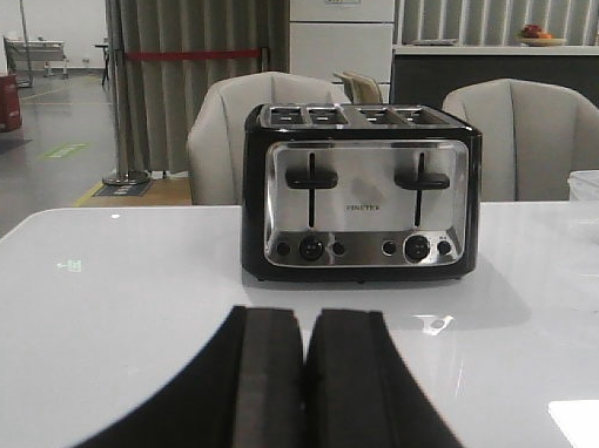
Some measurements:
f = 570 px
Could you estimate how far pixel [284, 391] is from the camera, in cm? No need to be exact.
9 centimeters.
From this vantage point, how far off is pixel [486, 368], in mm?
487 millimeters.
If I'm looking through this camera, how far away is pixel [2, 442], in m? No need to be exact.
0.40 meters.
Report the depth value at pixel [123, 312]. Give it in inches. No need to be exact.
23 inches.
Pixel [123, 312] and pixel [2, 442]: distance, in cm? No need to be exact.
19 centimeters.
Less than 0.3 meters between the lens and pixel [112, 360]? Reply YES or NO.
NO.
